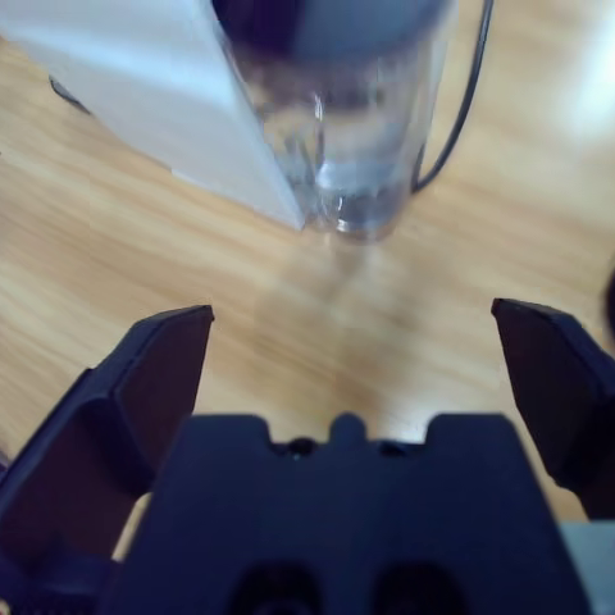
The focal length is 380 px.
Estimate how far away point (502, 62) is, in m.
0.303
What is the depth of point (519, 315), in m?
0.107
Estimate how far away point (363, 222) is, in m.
0.269
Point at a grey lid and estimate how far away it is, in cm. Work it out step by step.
Location: (294, 31)
Opposite edges: (226, 32), (426, 32)
Apparent size = 426 - 226 = 200 px
Physical size ≈ 7.1 cm
Depth = focal length * physical size / apparent size = 380 * 7.1 / 200 = 13.5 cm
